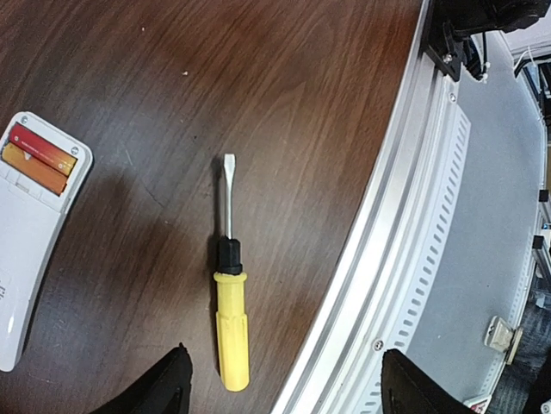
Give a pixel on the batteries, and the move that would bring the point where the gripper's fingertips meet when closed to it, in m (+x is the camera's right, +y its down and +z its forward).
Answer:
[39,157], offset (-0.123, -0.082, 0.015)

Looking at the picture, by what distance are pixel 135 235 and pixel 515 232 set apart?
539 millimetres

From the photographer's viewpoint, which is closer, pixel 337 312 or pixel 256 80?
pixel 256 80

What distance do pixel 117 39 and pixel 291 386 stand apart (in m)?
0.266

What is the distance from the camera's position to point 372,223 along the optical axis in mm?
224

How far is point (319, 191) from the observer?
199 millimetres

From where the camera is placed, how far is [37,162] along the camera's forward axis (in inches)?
4.24

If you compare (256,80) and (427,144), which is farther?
(427,144)

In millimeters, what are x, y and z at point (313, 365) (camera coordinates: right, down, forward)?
(24, 116, 204)

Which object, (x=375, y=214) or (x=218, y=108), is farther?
(x=375, y=214)

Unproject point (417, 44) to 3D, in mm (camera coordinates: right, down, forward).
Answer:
(145, -185, 253)

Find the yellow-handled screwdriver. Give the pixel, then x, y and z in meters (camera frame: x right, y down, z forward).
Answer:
(231, 320), at (-0.030, 0.060, 0.157)

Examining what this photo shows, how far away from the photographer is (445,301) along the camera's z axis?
0.922 ft

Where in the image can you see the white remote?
(21, 260)

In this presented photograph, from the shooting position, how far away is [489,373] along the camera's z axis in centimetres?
39.0

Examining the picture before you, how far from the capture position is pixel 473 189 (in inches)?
11.83

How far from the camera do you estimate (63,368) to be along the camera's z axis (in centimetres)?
12.3

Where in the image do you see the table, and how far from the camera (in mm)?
(301, 86), 190 mm

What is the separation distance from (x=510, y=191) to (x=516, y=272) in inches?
6.30

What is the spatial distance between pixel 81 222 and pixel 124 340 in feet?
0.237

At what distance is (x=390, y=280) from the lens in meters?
0.235
